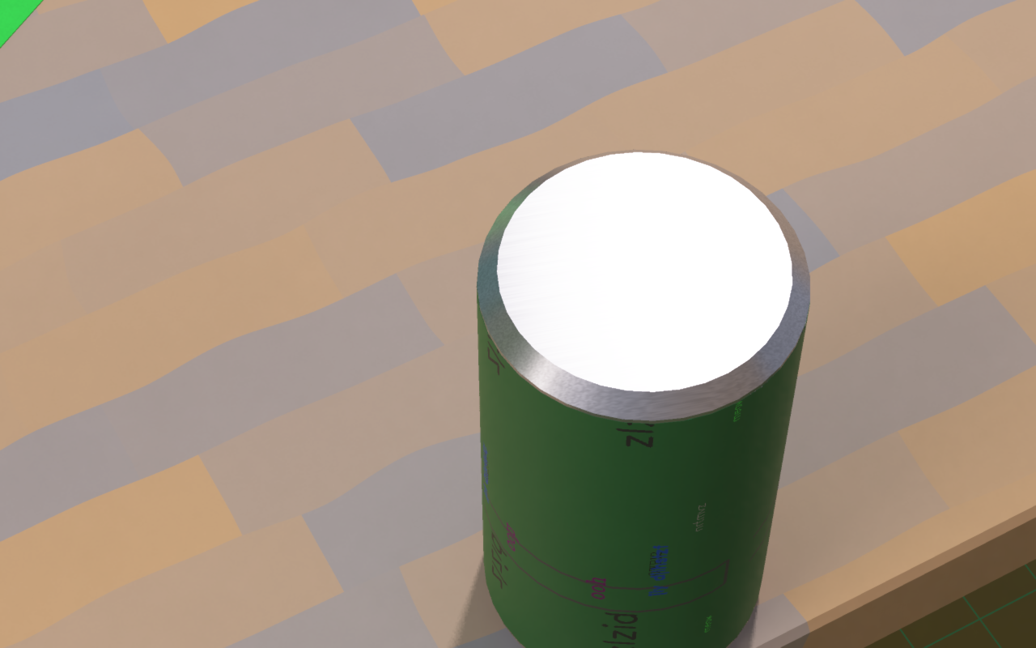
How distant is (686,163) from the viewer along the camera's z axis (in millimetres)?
482

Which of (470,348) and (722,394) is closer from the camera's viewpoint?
(722,394)

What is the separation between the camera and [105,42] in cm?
66.2

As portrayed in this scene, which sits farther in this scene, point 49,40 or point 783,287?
point 49,40

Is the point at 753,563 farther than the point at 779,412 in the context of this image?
Yes

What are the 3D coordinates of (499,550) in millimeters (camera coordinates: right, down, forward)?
(-4, 50, 528)

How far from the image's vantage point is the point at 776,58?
659 mm

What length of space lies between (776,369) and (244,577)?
0.166 m

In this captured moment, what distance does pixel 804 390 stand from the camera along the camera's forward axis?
59.6cm

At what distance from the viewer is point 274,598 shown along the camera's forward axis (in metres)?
0.563

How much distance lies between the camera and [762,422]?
0.470 metres

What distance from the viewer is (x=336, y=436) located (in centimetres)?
58.8

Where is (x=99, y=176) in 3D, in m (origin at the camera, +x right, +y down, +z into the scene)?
(-0.112, -0.039, 0.635)

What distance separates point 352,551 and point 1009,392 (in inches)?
6.66

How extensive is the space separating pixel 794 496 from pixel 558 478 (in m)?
0.118

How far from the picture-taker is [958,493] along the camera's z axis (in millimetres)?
579

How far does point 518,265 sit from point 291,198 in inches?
6.91

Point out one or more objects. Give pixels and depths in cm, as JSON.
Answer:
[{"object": "can", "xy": [634, 400], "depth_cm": 45.1}]
